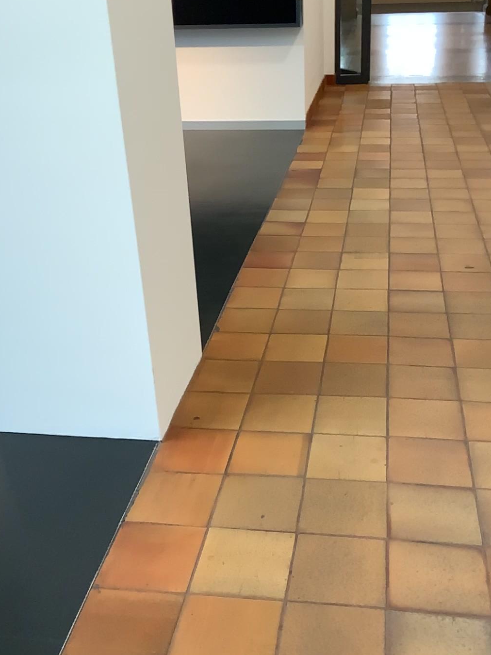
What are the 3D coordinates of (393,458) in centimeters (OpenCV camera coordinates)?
(46, 41, 242)

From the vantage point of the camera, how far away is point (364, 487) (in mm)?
2293

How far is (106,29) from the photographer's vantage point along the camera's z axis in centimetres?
202

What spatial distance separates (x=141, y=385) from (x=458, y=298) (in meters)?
1.68

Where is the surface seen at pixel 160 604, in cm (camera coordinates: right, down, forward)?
(-21, 68, 192)

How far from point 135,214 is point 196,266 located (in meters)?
1.65

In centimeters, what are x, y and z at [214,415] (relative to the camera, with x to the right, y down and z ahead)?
(-11, 31, 272)

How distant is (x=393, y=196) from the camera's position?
16.1ft

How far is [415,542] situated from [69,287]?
1250mm

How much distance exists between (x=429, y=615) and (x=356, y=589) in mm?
188

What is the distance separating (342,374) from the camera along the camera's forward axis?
292 cm

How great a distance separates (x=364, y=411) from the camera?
8.79ft

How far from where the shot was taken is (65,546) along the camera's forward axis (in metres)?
2.14

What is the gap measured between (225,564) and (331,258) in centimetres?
225

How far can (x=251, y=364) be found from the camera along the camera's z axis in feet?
9.98

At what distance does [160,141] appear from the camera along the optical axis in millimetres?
2512

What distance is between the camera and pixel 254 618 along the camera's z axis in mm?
1860

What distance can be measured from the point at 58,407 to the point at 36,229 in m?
0.62
